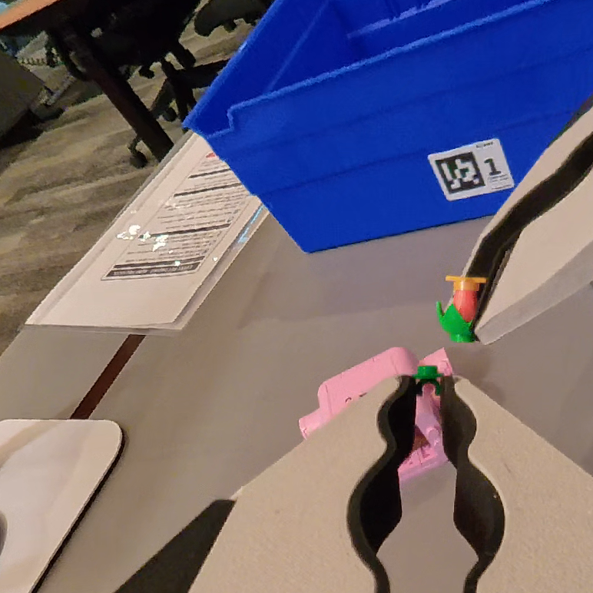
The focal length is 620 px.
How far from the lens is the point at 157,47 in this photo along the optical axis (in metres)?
2.824

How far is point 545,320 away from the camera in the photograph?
28.1 centimetres

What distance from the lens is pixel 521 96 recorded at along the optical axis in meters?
0.304

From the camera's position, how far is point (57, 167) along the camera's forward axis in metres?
3.991

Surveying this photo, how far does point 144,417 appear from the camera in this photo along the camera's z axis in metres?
0.405

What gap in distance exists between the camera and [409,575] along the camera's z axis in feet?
0.723
